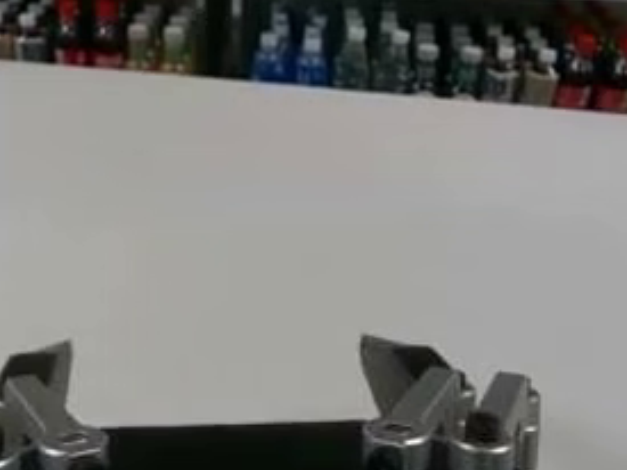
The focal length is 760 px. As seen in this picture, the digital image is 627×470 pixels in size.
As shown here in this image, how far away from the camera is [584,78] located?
1456mm

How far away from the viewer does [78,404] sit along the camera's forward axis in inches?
12.88

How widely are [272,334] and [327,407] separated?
0.175 feet

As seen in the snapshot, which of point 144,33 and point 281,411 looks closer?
point 281,411

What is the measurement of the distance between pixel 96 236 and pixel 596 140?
1.284 ft

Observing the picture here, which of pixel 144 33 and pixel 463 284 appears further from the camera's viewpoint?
pixel 144 33

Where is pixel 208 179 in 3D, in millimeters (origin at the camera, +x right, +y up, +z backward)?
(-72, 37, -505)

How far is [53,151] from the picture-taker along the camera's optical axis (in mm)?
517

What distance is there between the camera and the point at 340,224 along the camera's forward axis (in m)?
0.47

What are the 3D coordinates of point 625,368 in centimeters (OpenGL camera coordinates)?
(15.1, -6.5, -38.6)

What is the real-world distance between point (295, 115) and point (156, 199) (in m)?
0.17

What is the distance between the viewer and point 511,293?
0.43m

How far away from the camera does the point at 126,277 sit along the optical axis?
0.41 meters

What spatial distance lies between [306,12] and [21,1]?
1.930ft

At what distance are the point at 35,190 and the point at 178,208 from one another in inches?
3.78

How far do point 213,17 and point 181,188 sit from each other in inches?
35.31

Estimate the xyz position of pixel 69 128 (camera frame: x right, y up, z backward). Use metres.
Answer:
(-0.183, 0.079, -0.550)

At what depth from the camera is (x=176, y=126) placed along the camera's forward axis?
0.57m

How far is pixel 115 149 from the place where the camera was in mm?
528

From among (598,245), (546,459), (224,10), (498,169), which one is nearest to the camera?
(546,459)

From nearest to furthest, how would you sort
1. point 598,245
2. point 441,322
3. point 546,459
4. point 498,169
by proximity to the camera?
point 546,459 → point 441,322 → point 598,245 → point 498,169

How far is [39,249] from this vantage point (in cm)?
42.0
